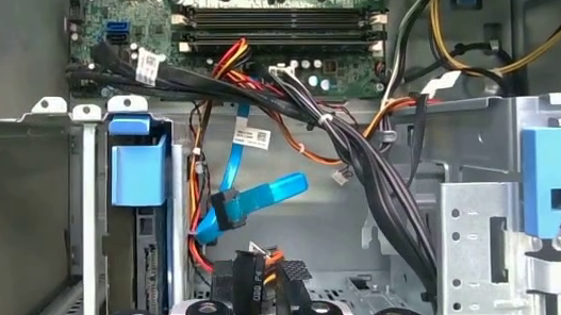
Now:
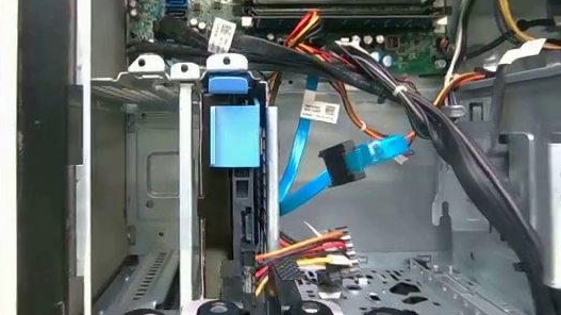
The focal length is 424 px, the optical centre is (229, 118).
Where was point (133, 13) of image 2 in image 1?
[74, 37]
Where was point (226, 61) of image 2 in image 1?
[126, 102]
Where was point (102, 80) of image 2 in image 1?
[5, 121]
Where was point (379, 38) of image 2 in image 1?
[316, 63]
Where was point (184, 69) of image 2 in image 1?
[86, 111]
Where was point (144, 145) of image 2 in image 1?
hidden
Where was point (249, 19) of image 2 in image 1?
[186, 45]
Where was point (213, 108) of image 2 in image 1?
[115, 148]
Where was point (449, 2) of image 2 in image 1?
[386, 27]
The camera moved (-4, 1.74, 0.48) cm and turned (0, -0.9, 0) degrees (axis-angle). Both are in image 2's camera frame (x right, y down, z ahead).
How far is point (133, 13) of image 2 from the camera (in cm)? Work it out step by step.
Match in image 1: (74, 37)
Lens distortion: small
Without the rotation = (74, 37) rotated by (0, 0.9, 0) degrees = (82, 37)
Disparity in x = 82 - 133 = -51 px
Pixels from centre = 82 - 229 = -147 px
Depth = (focal length × move right - pixels from centre × move ahead) / disparity = (424 × (-4) - (-147) × 0.48) / (-51) = (-1696 - (-70.56)) / (-51) = -1625.44 / (-51) = 31.9 cm
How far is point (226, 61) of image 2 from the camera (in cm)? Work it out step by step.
Match in image 1: (126, 102)
Lens distortion: small
Without the rotation = (126, 102) rotated by (0, 0.9, 0) degrees = (133, 102)
Disparity in x = 133 - 226 = -93 px
Pixels from centre = 133 - 229 = -96 px
Depth = (focal length × move right - pixels from centre × move ahead) / disparity = (424 × (-4) - (-96) × 0.48) / (-93) = (-1696 - (-46.08)) / (-93) = -1649.92 / (-93) = 17.7 cm
